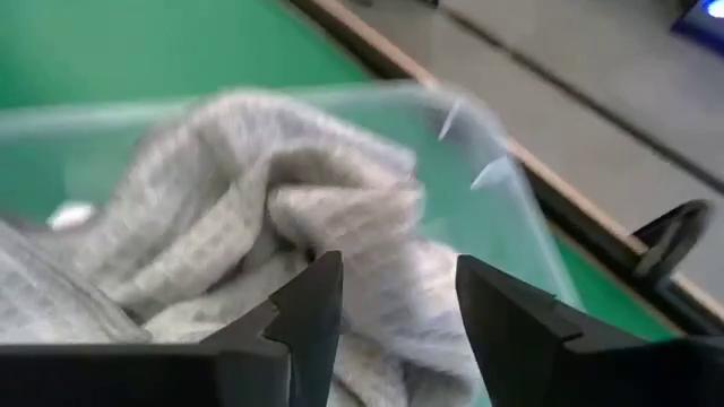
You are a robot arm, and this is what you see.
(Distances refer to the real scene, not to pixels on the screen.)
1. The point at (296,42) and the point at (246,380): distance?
~17.2 inches
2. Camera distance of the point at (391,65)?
~15.9 inches
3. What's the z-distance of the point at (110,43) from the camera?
~16.0 inches
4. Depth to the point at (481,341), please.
~3.5 inches
